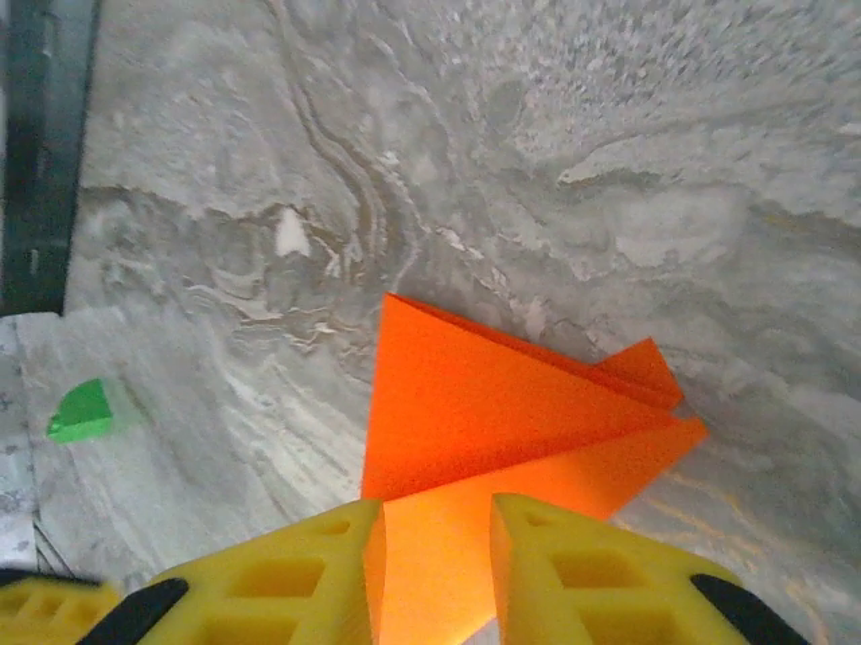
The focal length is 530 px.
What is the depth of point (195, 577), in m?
0.066
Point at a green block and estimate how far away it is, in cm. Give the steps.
Location: (82, 417)
Edges: (69, 392), (84, 438)
Apparent size = √((84 − 69)² + (438 − 392)²) = 48 px
Real size ≈ 3.4 cm
Depth = focal length × real size ÷ apparent size = 530 × 3.4 ÷ 48 = 37.5 cm
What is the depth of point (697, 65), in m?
0.097
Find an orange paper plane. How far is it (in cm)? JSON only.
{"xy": [482, 413], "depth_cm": 13.2}
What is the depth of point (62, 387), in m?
0.448
